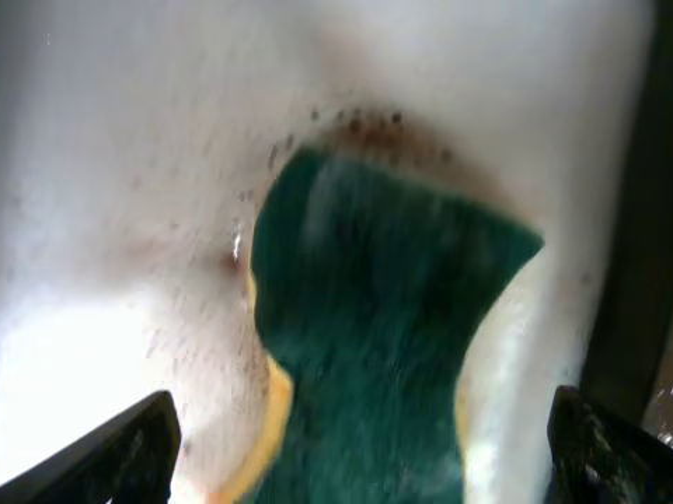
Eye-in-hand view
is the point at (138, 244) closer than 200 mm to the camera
yes
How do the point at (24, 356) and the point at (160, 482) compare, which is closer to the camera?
the point at (160, 482)
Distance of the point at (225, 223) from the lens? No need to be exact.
129 mm
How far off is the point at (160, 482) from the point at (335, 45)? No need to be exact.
112 mm
